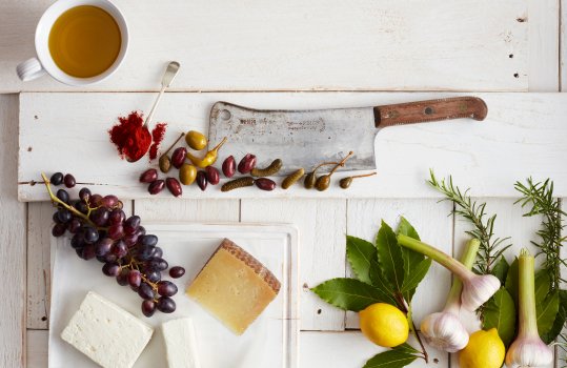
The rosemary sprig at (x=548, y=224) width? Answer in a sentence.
I'd say 1.7 in.
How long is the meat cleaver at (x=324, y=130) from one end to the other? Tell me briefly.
12.9 in end to end.
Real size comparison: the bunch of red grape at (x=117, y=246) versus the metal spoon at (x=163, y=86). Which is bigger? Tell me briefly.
Larger one: the bunch of red grape.
